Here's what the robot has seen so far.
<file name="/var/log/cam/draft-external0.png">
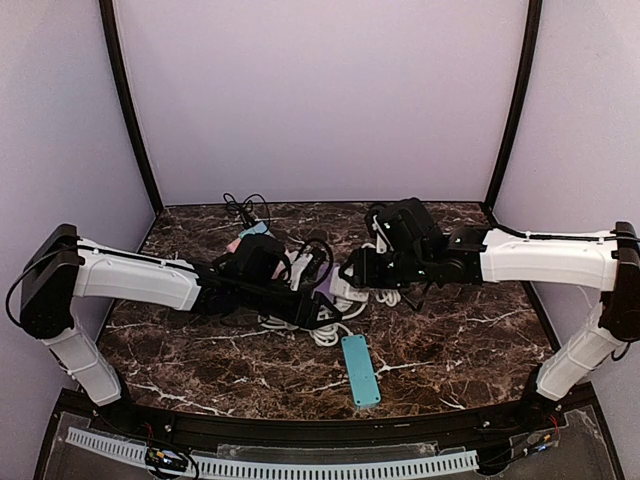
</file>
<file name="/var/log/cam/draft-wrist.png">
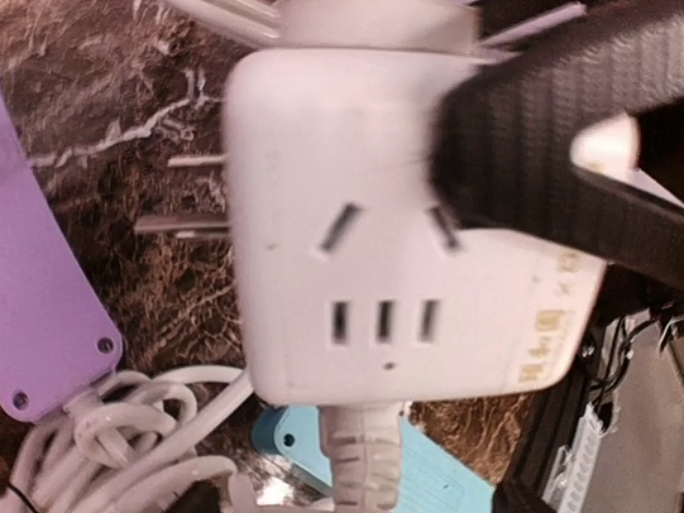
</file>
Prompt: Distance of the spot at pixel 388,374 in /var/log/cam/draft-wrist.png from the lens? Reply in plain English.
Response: The depth of the spot at pixel 388,374 in /var/log/cam/draft-wrist.png is 6 centimetres.

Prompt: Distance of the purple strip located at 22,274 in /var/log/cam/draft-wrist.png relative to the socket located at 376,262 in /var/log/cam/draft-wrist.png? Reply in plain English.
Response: The distance separating the socket located at 376,262 in /var/log/cam/draft-wrist.png and the purple strip located at 22,274 in /var/log/cam/draft-wrist.png is roughly 14 centimetres.

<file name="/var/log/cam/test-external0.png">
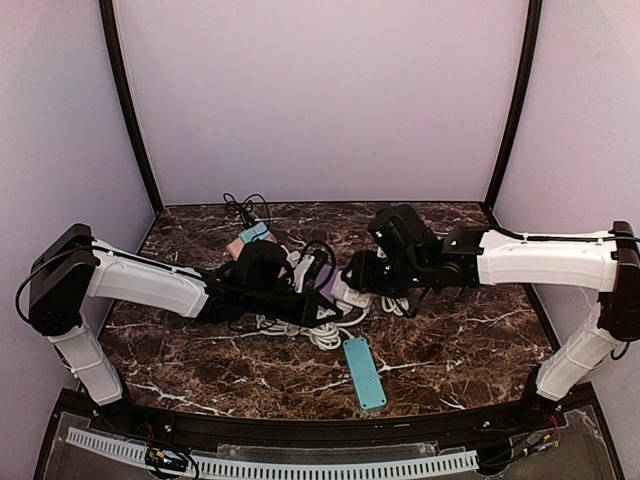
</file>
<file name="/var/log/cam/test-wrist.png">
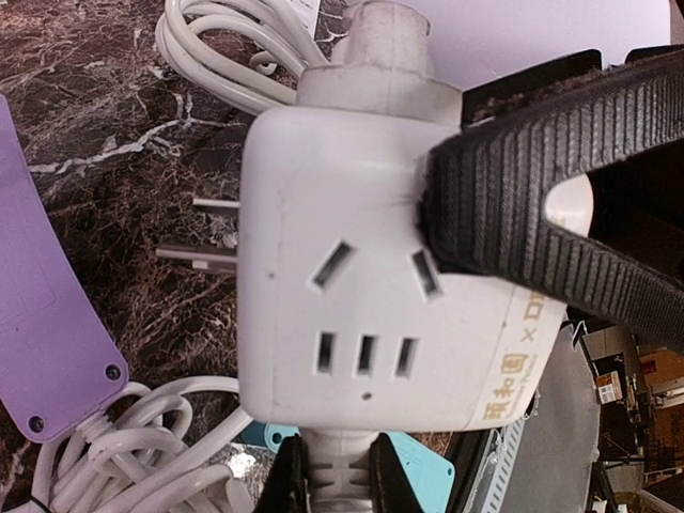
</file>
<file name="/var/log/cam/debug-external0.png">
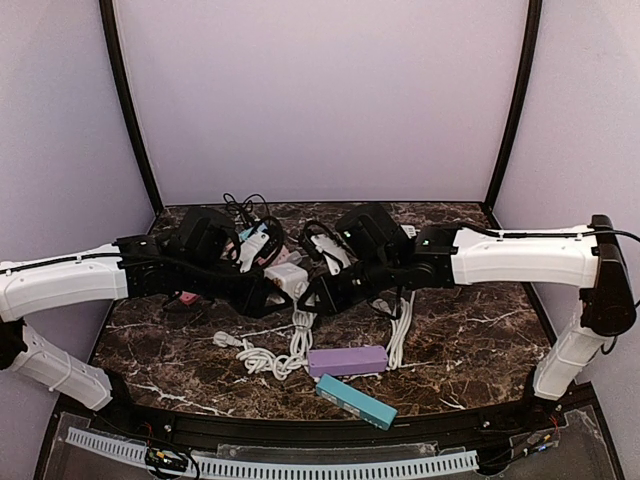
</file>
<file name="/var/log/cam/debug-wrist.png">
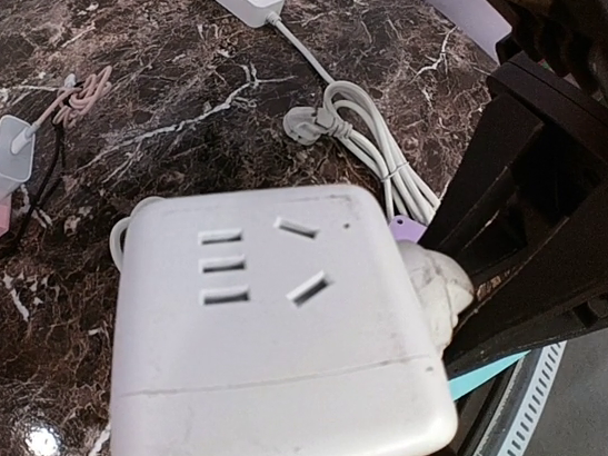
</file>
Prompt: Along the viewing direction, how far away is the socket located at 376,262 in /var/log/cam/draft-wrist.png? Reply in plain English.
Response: The z-distance from the camera to the socket located at 376,262 in /var/log/cam/draft-wrist.png is 6 centimetres.

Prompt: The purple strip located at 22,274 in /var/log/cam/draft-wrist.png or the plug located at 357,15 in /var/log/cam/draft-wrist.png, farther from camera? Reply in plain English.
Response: When the purple strip located at 22,274 in /var/log/cam/draft-wrist.png and the plug located at 357,15 in /var/log/cam/draft-wrist.png are compared by camera distance, the farther is the purple strip.

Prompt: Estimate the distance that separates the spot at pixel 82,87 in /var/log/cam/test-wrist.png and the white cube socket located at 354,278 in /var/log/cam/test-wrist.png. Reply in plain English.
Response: Between the spot at pixel 82,87 in /var/log/cam/test-wrist.png and the white cube socket located at 354,278 in /var/log/cam/test-wrist.png, the distance is 23 centimetres.

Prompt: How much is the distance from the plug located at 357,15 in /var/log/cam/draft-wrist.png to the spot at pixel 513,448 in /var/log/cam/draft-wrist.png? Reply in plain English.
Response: distance from the plug located at 357,15 in /var/log/cam/draft-wrist.png to the spot at pixel 513,448 in /var/log/cam/draft-wrist.png is roughly 32 centimetres

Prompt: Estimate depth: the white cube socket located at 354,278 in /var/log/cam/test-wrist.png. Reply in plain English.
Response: The camera depth at the white cube socket located at 354,278 in /var/log/cam/test-wrist.png is 5 centimetres.

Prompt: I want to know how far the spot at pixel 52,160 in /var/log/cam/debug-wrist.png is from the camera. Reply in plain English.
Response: In camera coordinates, the spot at pixel 52,160 in /var/log/cam/debug-wrist.png has a depth of 25 centimetres.

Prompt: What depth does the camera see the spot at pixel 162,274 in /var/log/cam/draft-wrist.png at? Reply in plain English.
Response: The photo places the spot at pixel 162,274 in /var/log/cam/draft-wrist.png at a depth of 20 centimetres.

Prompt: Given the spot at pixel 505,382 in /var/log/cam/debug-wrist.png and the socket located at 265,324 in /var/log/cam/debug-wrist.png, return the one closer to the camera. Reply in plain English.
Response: Looking at the spot at pixel 505,382 in /var/log/cam/debug-wrist.png and the socket located at 265,324 in /var/log/cam/debug-wrist.png, the camera sits closer to the socket located at 265,324 in /var/log/cam/debug-wrist.png.

